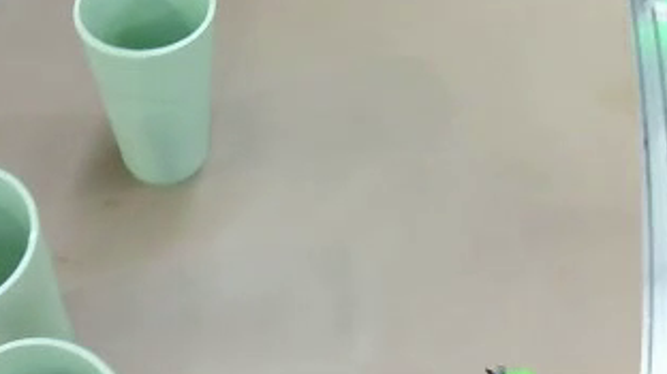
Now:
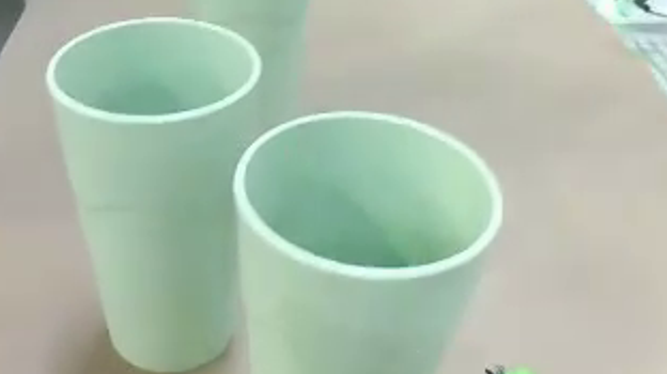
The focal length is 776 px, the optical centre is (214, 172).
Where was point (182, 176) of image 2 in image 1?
out of view
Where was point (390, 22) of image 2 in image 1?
[383, 12]
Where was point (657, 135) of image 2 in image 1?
[592, 232]
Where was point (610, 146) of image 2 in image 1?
[527, 237]
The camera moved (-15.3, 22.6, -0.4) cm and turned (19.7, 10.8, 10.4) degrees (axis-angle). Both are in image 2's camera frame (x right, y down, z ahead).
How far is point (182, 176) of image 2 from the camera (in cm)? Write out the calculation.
Match in image 1: out of view, so can't triangulate
Depth by eye ~ 30.0 cm
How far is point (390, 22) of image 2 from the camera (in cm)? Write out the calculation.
Match in image 1: (383, 12)
Lens distortion: small
With the camera's turn undone = (383, 12) rotated by (-19.7, -10.8, -10.4) degrees = (226, 268)
Shift in y = 268 - 22 = 246 px
Pixels from centre = 268 - 172 = 96 px
Depth = (focal length * move down - pixels from centre * move ahead) / shift = (776 * 22.6 - 96 * (-0.4)) / 246 = (17537.6 - (-38.4)) / 246 = 17576 / 246 = 71.4 cm
